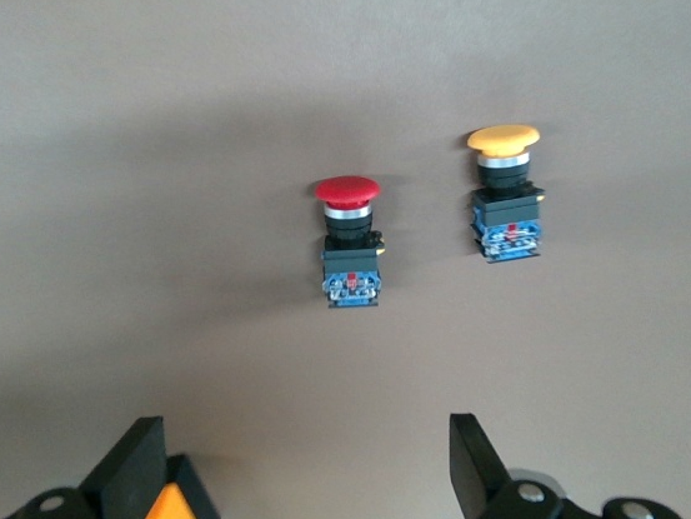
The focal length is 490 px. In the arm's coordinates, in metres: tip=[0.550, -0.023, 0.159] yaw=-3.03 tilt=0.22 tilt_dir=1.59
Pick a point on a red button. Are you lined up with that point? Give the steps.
Red button: at (340, 191)
Spot straight below the gripper: (322, 268)
Offset right in the picture ≈ 0.011 m
Offset up in the picture ≈ 0.047 m
Picture right, in the arm's axes = (cos(yaw), sin(yaw)) = (cos(-3.03), sin(-3.03)) = (-0.994, -0.111)
Picture up, in the arm's axes = (-sin(yaw), cos(yaw)) = (0.111, -0.994)
Move = offset right × picture right + offset up × picture up = 0.011 × (-0.994, -0.111) + 0.047 × (0.111, -0.994) = (-0.006, -0.048) m
Target = tip + move = (0.550, -0.023) + (-0.006, -0.048) = (0.544, -0.071) m
Length of the move = √((-0.006)² + (-0.048)²) = 0.048 m
Lined up (within 0.02 m)? 0.048 ≥ 0.02, so no
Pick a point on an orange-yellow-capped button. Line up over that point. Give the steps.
Orange-yellow-capped button: at (506, 139)
Spot straight below the gripper: (322, 268)
Offset right in the picture ≈ 0.103 m
Offset up in the picture ≈ 0.077 m
Picture right, in the arm's axes = (cos(yaw), sin(yaw)) = (cos(-3.03), sin(-3.03)) = (-0.994, -0.111)
Picture up, in the arm's axes = (-sin(yaw), cos(yaw)) = (0.111, -0.994)
Move = offset right × picture right + offset up × picture up = 0.103 × (-0.994, -0.111) + 0.077 × (0.111, -0.994) = (-0.094, -0.088) m
Target = tip + move = (0.550, -0.023) + (-0.094, -0.088) = (0.456, -0.111) m
Length of the move = √((-0.094)² + (-0.088)²) = 0.129 m
Lined up before the move (within 0.02 m)? 0.129 ≥ 0.02, so no
